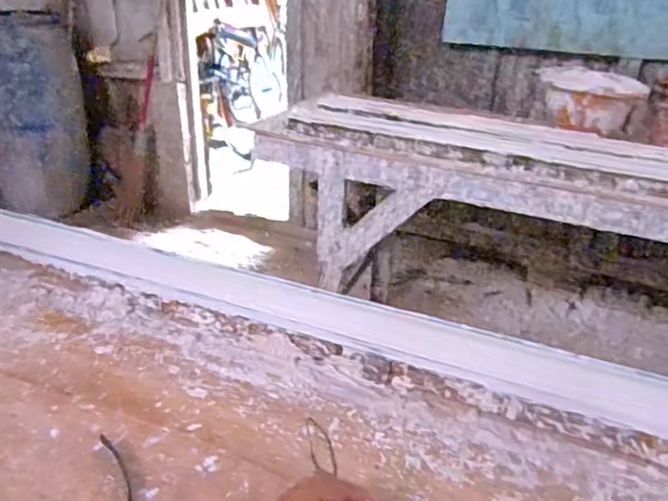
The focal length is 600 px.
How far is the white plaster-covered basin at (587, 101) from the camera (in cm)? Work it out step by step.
Opposite edges: (537, 76), (648, 97)
Actual span: about 30.2 cm
Span in pixels = sqrt((648 - 537)^2 + (97 - 76)^2) = 113 px
Depth = focal length * actual span / span in pixels = 600 * 30.2 / 113 = 160.4 cm
